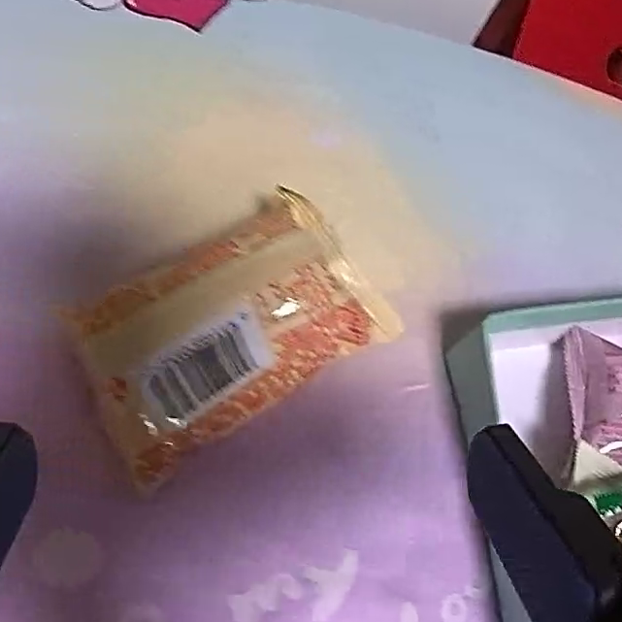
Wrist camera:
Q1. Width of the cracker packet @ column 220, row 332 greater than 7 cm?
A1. nope

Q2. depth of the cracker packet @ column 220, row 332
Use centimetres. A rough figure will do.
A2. It's roughly 17 cm from the lens.

